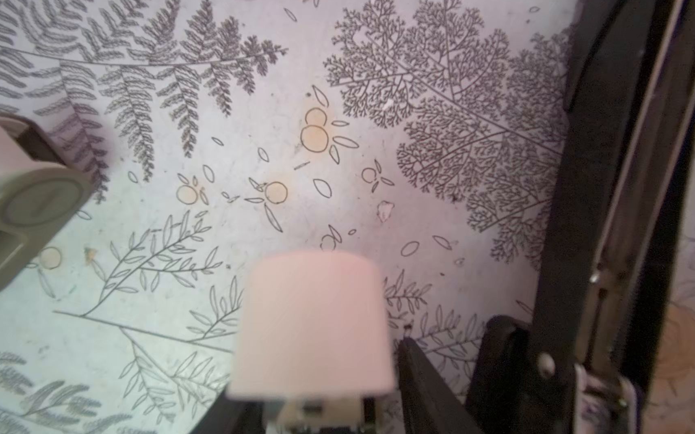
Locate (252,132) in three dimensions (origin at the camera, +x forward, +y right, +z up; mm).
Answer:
(102, -37, 31)

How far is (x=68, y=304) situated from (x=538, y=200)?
179 mm

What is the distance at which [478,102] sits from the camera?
0.343ft

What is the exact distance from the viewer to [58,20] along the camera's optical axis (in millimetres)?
100

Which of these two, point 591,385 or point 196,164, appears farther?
point 196,164

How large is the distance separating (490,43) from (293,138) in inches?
3.30

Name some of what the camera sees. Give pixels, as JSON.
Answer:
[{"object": "whitish block", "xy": [313, 308]}]

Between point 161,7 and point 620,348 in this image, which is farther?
point 161,7

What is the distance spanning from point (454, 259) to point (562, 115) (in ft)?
0.22

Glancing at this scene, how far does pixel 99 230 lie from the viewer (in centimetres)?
10.0

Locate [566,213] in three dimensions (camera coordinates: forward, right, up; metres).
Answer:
(0.088, 0.068, 0.001)

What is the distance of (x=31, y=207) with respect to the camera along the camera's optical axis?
3.30 inches

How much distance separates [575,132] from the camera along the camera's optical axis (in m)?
0.09

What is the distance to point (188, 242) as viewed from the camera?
0.330 feet

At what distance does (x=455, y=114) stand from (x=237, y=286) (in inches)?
4.02

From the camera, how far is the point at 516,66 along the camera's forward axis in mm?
105

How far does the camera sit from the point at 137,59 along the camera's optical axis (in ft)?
0.33
